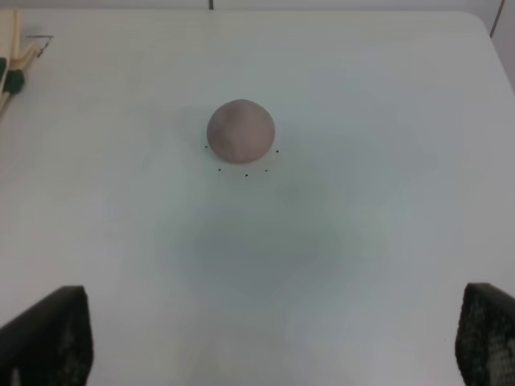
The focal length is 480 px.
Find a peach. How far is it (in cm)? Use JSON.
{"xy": [240, 131], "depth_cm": 47.6}
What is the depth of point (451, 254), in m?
0.42
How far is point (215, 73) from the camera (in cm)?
61.1
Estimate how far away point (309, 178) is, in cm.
49.0
